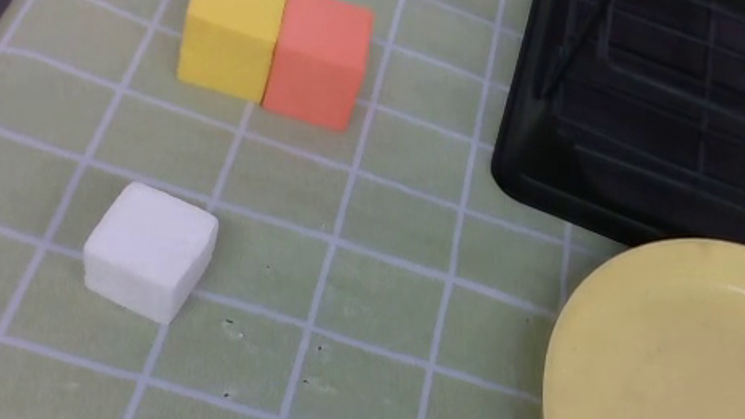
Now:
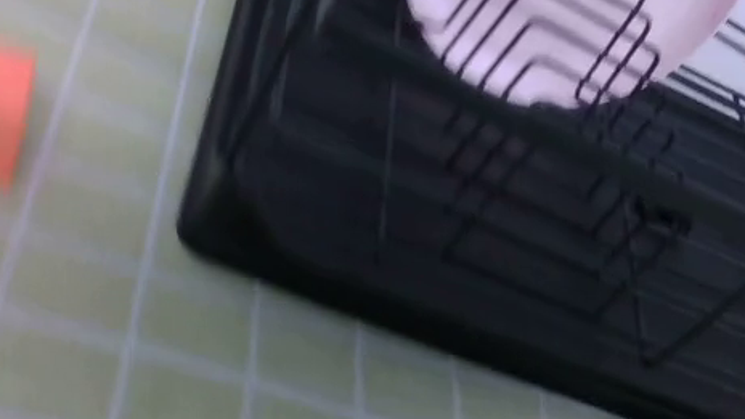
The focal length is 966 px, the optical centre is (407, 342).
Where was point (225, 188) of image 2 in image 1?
[543, 128]
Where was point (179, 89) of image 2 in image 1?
[495, 37]
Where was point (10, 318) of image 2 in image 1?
[348, 251]
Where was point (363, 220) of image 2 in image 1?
[679, 160]
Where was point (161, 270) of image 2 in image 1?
[478, 210]
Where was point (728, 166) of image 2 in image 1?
out of view
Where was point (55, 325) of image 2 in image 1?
[385, 258]
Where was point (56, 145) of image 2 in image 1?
[386, 93]
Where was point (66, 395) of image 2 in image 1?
[396, 322]
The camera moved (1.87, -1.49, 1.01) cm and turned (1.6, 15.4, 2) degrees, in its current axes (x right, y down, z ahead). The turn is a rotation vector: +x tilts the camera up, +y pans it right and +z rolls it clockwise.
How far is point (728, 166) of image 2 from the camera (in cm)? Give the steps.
Match in image 1: out of view, so can't triangulate
Depth by eye ~ 65.4 cm
